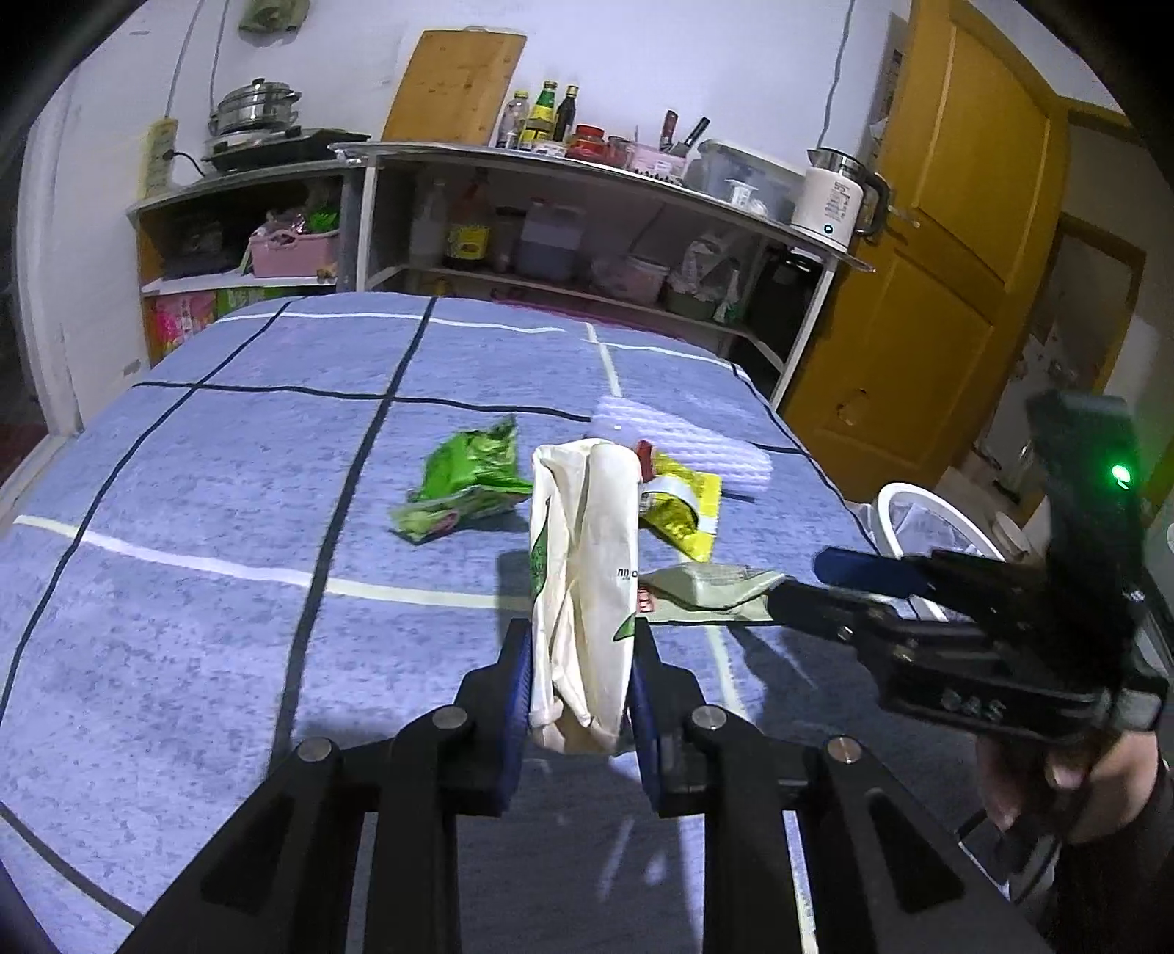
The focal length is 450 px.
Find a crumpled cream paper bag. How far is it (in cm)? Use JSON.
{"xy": [585, 588], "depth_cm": 11.0}
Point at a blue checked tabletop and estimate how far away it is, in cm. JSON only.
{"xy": [221, 624], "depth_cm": 12.9}
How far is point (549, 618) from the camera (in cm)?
10.7
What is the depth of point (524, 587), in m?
0.186
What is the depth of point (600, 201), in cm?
103.9
